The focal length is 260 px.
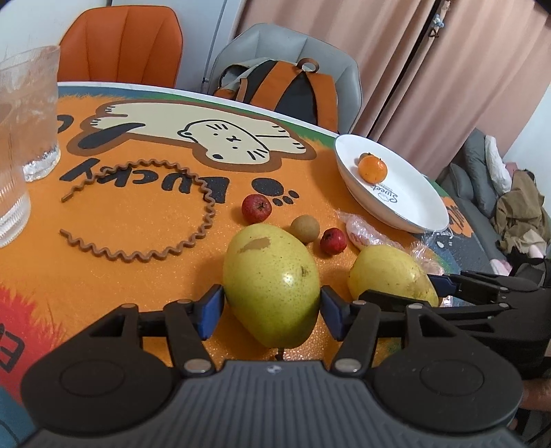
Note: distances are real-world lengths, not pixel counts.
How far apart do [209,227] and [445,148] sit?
6.822 ft

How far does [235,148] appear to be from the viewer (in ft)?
1.028

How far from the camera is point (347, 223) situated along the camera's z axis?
262 mm

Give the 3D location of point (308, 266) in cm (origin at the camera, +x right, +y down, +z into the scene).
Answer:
(1.9, 2.0, 13.9)

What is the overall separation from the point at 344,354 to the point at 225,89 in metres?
0.710

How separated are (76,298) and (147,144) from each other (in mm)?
198

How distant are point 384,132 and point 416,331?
1753 millimetres

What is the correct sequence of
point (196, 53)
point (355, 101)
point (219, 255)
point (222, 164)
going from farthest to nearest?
point (196, 53) > point (355, 101) > point (222, 164) > point (219, 255)

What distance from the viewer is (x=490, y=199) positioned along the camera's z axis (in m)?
1.474

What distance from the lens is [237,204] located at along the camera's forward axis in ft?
0.808

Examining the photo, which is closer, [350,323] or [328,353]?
[350,323]

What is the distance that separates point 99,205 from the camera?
18.9 cm

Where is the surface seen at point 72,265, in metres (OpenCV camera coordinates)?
(-0.149, 0.027, 0.146)

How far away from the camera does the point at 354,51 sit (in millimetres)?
1155

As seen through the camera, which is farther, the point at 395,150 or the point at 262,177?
the point at 395,150

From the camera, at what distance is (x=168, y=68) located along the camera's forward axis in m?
0.712

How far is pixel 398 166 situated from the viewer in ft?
1.312

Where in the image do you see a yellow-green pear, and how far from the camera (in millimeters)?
[270,283], 126 millimeters

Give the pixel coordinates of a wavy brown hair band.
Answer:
[145,210]
